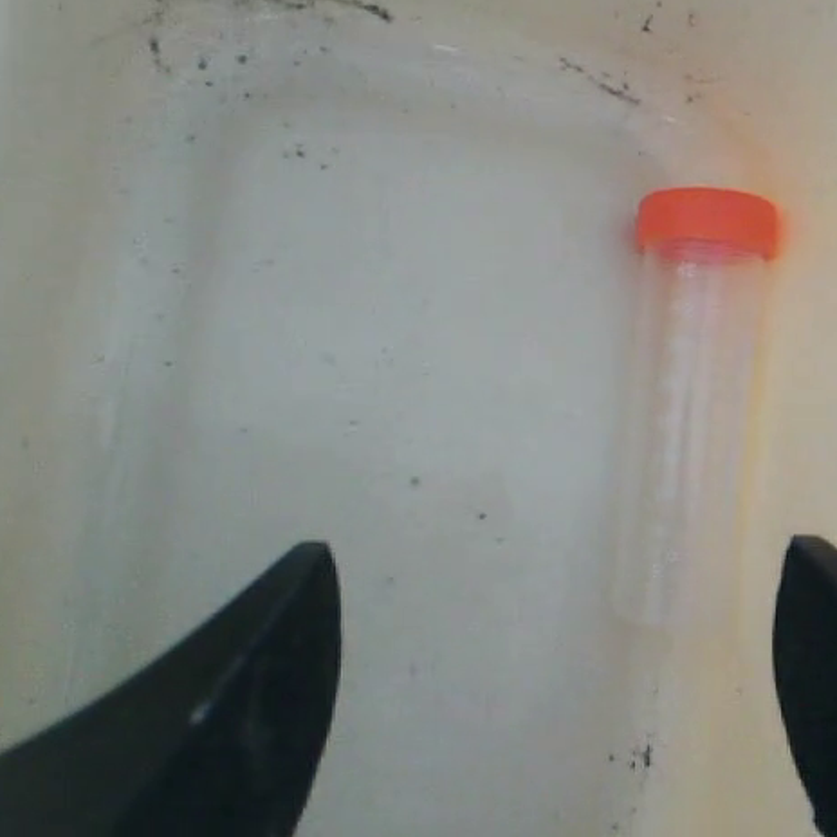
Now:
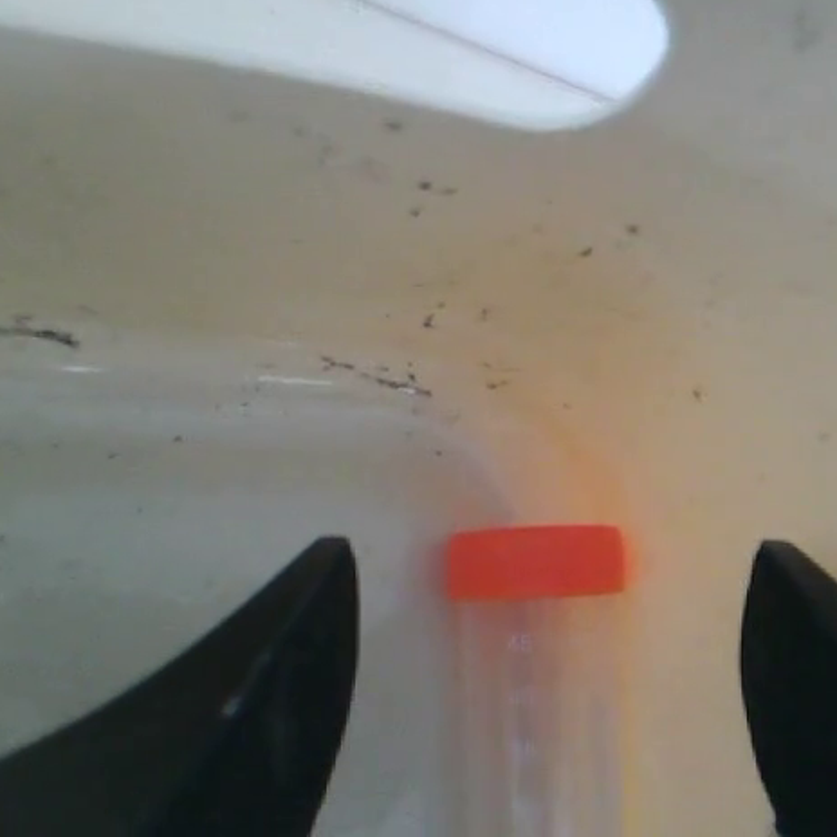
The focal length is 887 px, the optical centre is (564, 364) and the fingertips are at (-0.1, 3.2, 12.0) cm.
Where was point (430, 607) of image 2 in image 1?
[621, 259]
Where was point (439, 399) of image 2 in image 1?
[645, 109]
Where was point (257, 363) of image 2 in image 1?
[511, 55]
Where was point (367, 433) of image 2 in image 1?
[589, 129]
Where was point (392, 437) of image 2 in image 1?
[606, 134]
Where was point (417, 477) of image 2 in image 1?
[627, 167]
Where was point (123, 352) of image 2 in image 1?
[421, 31]
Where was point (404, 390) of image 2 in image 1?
[619, 97]
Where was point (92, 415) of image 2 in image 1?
[400, 82]
